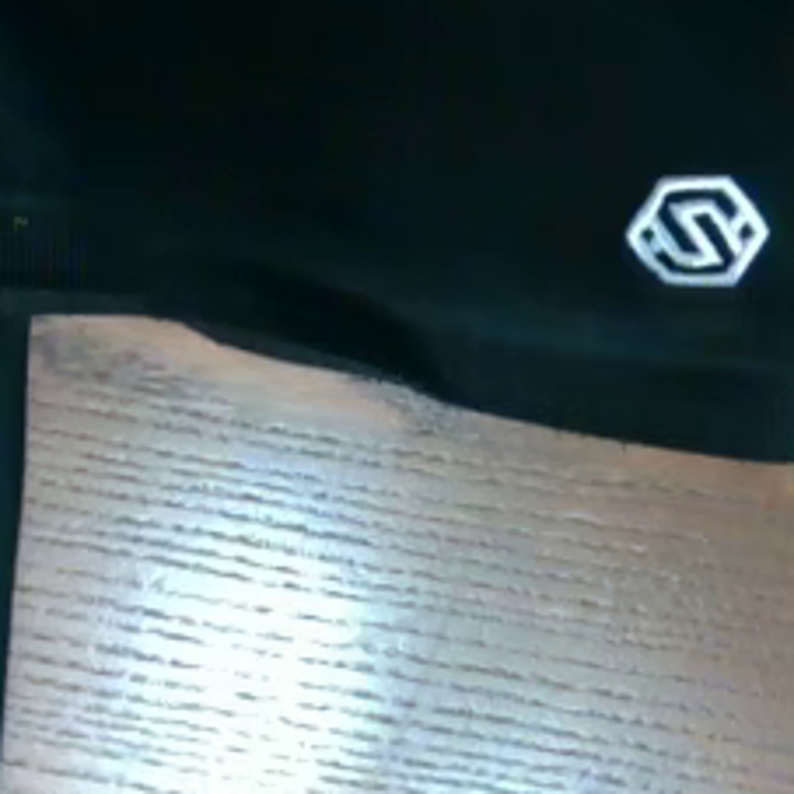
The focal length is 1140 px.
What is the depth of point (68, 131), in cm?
15.9
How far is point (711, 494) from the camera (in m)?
0.19
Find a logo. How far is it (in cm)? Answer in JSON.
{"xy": [697, 236], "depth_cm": 16.6}
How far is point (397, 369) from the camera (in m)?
0.17
